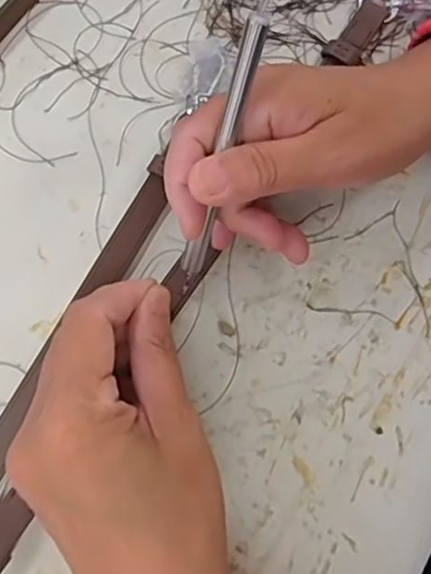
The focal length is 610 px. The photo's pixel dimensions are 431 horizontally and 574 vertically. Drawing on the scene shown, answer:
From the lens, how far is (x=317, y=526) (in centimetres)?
30.4

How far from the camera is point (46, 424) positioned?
0.747 feet

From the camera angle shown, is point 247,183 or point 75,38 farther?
point 75,38

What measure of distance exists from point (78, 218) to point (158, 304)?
0.072 m

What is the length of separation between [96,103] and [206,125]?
0.096 metres

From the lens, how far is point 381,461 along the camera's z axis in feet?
1.009

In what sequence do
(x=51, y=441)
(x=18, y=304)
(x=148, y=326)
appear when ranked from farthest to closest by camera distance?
(x=18, y=304) → (x=148, y=326) → (x=51, y=441)

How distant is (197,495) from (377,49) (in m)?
0.239

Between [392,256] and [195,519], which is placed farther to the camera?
[392,256]

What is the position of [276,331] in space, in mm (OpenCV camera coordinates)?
(29, 19, 310)

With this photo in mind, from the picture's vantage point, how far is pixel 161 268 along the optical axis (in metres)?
0.301

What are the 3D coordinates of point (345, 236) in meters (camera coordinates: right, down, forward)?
(0.066, -0.027, 0.314)

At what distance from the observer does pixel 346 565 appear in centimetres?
30.2

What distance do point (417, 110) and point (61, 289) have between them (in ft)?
0.611

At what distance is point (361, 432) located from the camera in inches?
12.14

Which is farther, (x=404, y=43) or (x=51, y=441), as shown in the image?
(x=404, y=43)

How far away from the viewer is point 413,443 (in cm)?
30.8

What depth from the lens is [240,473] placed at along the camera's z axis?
1.001 ft

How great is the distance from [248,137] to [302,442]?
0.146 m

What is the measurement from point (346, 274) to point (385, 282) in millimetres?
19

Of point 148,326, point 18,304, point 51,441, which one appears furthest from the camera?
point 18,304

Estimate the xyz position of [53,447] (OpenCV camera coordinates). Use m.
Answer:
(-0.056, 0.053, 0.227)

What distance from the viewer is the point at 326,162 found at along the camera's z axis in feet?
0.792
